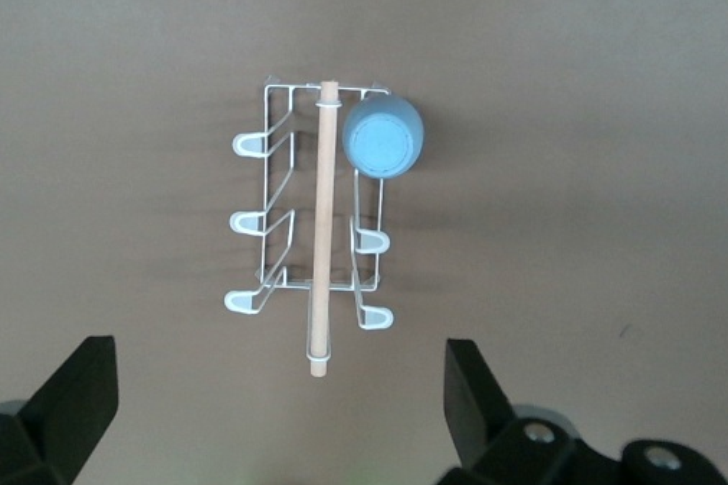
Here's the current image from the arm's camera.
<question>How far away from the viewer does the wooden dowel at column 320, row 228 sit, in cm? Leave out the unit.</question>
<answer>45.2</answer>
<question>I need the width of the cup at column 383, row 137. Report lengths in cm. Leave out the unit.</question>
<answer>6.7</answer>
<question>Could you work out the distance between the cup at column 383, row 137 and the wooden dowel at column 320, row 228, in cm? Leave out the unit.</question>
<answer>8.9</answer>
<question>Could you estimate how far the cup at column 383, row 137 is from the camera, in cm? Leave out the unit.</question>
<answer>45.1</answer>
